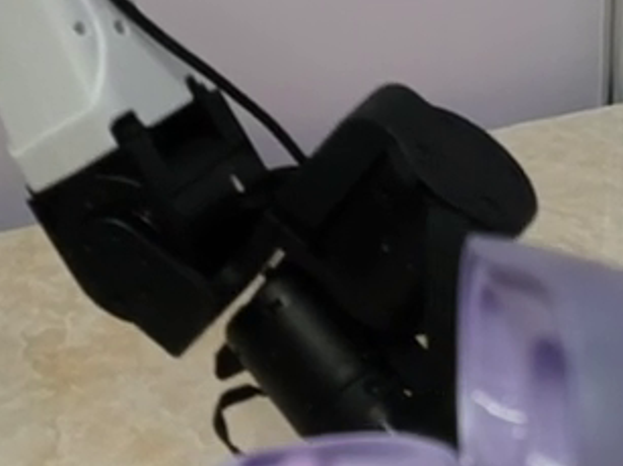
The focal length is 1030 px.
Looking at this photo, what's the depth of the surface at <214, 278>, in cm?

The depth is 36.2 centimeters.

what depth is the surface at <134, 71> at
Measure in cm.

36.5 centimeters, roughly.

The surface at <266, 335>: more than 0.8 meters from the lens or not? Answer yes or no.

No.

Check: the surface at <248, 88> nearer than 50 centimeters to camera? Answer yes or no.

No.

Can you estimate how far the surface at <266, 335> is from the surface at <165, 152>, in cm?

7.5 centimeters or so.

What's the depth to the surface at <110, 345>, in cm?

Its depth is about 61.8 centimeters.

